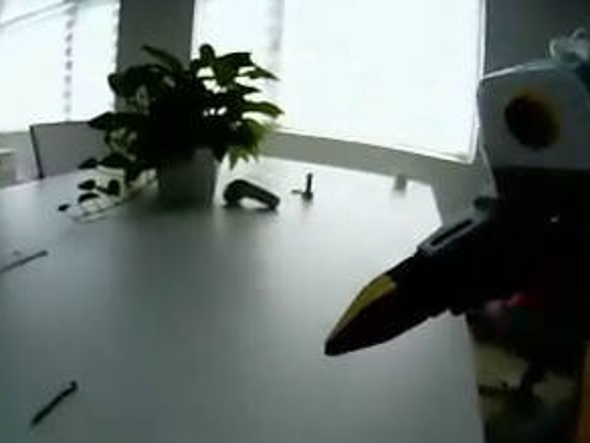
Measured from the camera, the farther of pixel (x=39, y=90) and pixel (x=318, y=23) is pixel (x=39, y=90).
Relative to the camera, pixel (x=45, y=197) sits at a depth of 3 ft.
Pixel (x=41, y=59) has a depth from the camera of 10 ft.
